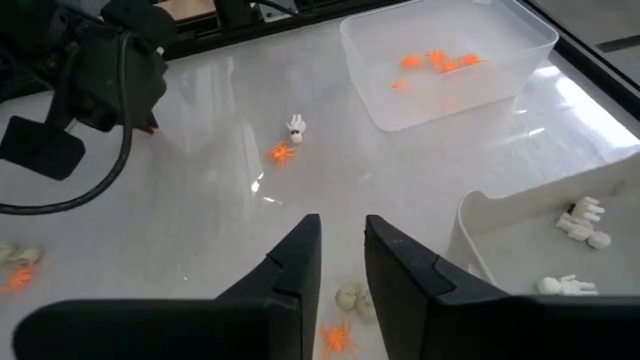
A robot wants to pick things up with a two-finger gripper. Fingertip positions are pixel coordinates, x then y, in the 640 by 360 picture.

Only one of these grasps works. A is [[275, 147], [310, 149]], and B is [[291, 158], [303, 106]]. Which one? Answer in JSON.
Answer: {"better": "B", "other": "misses"}

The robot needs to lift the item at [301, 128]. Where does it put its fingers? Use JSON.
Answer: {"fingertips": [[281, 129], [314, 132]]}

